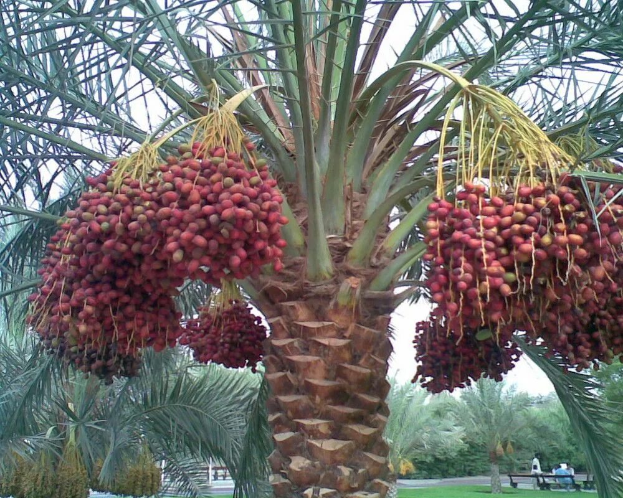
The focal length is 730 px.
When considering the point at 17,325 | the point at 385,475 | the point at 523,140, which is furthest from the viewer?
the point at 17,325

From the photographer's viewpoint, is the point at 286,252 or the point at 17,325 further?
the point at 17,325

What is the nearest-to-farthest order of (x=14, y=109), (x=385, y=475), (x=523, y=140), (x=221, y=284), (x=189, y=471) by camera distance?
(x=523, y=140)
(x=221, y=284)
(x=385, y=475)
(x=14, y=109)
(x=189, y=471)

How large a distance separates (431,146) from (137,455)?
6.85 meters

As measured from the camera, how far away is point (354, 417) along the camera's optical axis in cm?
240

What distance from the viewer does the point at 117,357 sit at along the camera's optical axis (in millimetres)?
2379

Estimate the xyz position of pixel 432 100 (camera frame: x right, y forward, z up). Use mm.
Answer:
(494, 2982, 609)

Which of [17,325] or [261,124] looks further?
[17,325]

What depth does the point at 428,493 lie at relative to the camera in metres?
22.6

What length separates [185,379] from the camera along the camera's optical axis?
674 centimetres

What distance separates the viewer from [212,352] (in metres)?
2.94

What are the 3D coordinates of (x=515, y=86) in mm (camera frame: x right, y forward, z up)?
(830, 2961, 662)

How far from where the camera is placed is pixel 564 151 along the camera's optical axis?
2.01 meters

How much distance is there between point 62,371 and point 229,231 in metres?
2.79

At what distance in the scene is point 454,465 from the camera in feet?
94.2

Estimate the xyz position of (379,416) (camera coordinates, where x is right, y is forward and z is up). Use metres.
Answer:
(0.23, 2.47, -0.57)

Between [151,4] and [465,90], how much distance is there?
944mm

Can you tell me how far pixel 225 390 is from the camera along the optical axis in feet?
21.5

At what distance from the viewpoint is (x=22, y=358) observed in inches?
269

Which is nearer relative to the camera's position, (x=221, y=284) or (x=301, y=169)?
(x=221, y=284)

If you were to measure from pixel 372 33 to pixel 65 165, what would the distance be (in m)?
1.69

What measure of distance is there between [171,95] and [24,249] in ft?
6.25

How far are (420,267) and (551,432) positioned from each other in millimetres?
22626
